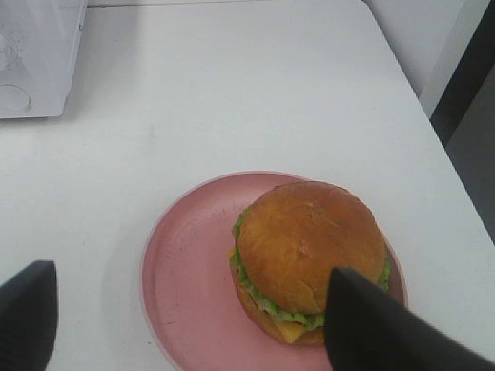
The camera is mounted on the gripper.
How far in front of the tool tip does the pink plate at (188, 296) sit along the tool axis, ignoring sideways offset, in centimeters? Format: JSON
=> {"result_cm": 23.3}
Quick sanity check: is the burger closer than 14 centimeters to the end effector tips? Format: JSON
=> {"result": false}
